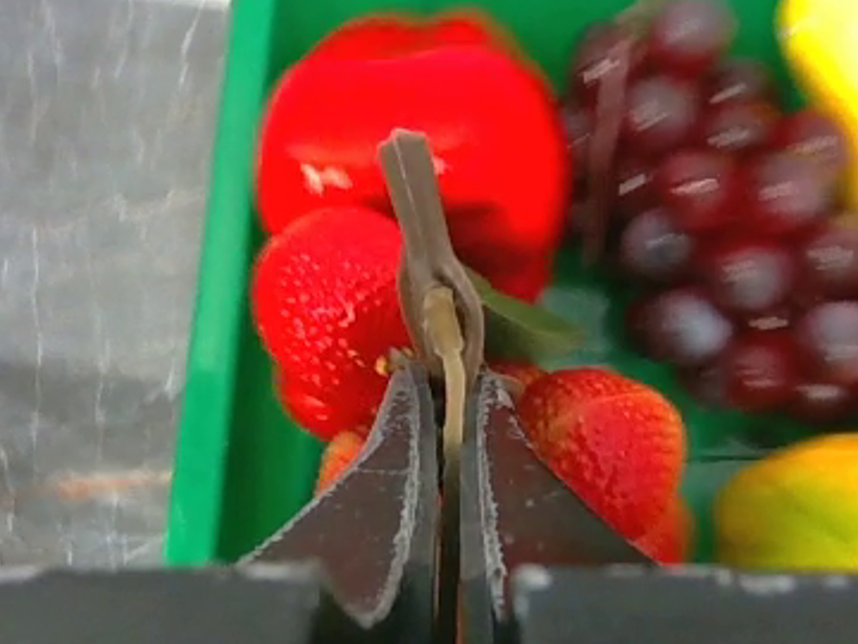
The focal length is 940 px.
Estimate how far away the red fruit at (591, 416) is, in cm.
16.5
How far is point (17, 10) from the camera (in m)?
0.317
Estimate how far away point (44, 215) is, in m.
0.291
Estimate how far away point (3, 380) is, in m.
0.272
